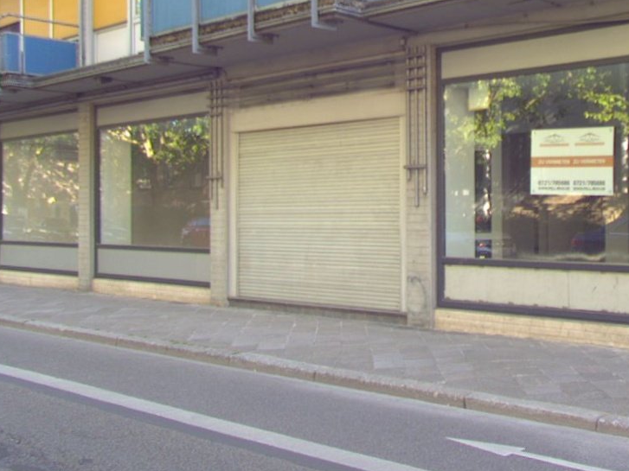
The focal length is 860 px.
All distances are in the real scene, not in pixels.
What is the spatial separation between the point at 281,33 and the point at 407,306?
359 cm

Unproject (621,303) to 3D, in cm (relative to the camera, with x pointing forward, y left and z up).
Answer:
(864, -315, -69)

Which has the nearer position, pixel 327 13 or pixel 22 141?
pixel 327 13

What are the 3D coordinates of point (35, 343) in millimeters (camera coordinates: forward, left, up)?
(11482, 3528, -1333)

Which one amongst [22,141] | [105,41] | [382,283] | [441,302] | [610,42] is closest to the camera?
[610,42]

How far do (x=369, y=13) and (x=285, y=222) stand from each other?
368cm

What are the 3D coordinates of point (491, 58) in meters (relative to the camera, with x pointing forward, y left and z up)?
(9.76, -2.04, 1.99)

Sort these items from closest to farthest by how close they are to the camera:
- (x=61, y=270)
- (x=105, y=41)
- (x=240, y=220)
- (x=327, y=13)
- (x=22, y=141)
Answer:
1. (x=327, y=13)
2. (x=240, y=220)
3. (x=105, y=41)
4. (x=61, y=270)
5. (x=22, y=141)

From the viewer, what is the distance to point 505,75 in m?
9.57

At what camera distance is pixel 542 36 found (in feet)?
30.2

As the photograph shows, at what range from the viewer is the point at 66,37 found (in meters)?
16.8

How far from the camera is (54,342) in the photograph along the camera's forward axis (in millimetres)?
11572

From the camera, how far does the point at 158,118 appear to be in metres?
14.6

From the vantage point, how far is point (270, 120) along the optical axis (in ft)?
41.1

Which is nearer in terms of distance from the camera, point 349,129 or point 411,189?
point 411,189

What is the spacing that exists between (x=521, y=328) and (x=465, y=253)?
149cm

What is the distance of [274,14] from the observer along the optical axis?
408 inches

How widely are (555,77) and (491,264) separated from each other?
2.23 metres

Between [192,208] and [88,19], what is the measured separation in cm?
726

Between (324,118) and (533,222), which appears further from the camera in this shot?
(533,222)

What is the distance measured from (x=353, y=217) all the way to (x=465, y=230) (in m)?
1.56

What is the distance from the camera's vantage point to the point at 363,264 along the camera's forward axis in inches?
443

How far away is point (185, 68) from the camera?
13140mm
